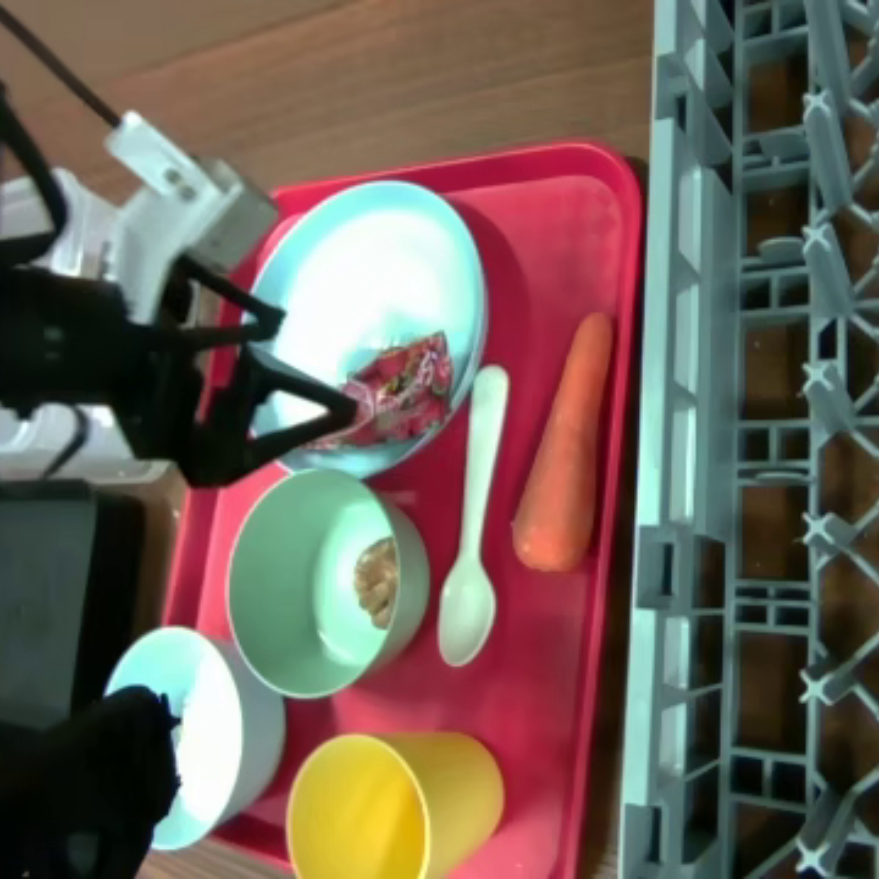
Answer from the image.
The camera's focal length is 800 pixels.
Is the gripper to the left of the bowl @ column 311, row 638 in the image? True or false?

false

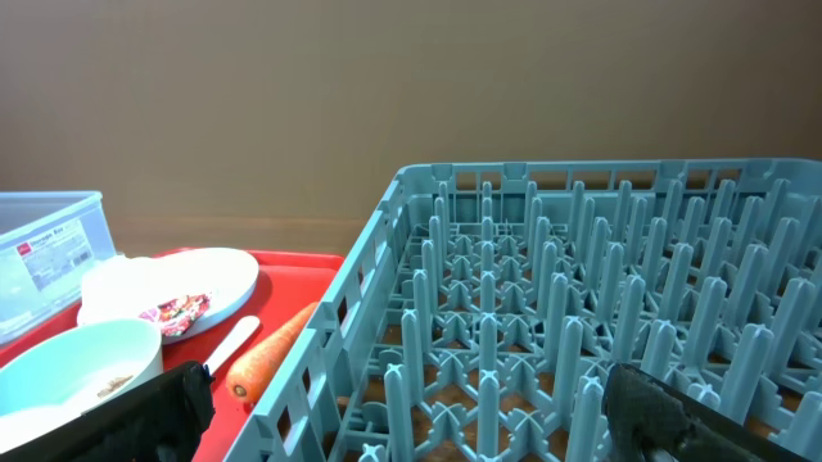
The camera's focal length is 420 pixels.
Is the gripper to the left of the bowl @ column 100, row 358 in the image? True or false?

false

